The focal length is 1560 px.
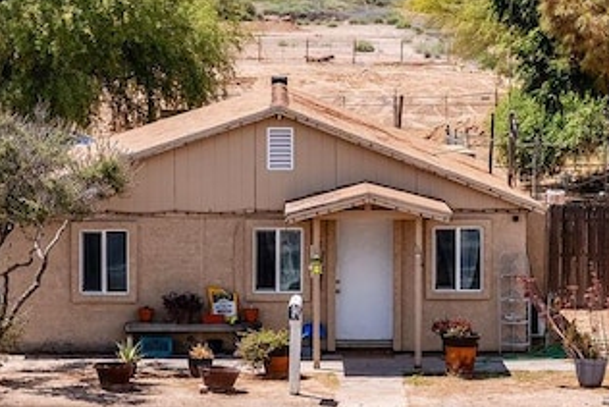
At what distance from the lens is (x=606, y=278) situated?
2771cm

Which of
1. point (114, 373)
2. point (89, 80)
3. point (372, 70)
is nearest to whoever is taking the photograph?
point (114, 373)

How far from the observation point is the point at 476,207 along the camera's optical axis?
23.7 meters

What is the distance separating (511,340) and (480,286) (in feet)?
3.26

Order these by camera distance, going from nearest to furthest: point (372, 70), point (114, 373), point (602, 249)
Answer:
1. point (114, 373)
2. point (602, 249)
3. point (372, 70)

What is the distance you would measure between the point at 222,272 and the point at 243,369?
6.03 feet

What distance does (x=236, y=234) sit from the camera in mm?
23813

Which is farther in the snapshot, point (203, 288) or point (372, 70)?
point (372, 70)

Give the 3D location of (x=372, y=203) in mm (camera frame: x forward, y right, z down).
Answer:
(22691, 991, -1)

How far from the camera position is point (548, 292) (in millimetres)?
27101

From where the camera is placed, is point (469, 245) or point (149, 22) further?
point (149, 22)

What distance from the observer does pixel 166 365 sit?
22911 mm

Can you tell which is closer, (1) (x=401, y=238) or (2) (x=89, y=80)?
(1) (x=401, y=238)

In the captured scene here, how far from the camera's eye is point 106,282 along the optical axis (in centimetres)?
2385

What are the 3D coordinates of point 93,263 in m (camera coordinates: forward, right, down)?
(23.87, -3.22, 0.91)

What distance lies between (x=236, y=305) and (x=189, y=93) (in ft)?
46.4

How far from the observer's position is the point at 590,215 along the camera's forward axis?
27369 mm

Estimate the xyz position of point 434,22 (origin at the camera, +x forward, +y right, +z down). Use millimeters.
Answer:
(78563, 6558, -9127)

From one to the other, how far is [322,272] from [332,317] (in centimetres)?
76

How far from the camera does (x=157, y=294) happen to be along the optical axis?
23.9m

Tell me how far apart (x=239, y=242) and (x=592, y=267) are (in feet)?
23.4

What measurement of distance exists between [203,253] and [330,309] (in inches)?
83.4

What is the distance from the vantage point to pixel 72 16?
111 feet
